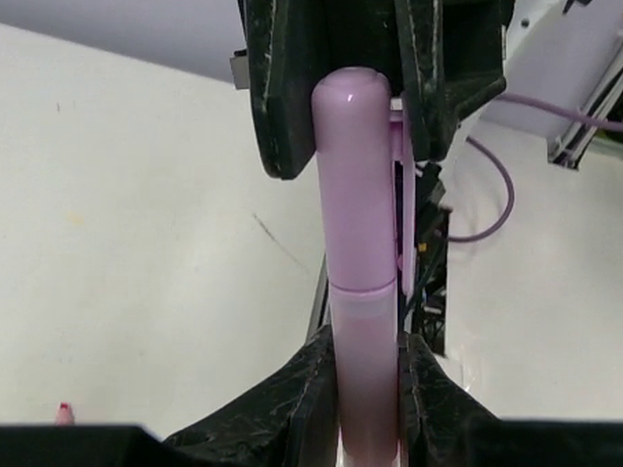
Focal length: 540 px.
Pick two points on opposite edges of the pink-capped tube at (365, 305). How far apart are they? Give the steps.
Physical size ≈ 1.4 cm
Endpoints: (330, 307), (396, 304)
Size in the image = √((396 − 330)² + (307 − 304)²) = 66 px
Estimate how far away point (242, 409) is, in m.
0.086
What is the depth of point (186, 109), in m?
0.663
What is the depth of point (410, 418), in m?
0.087
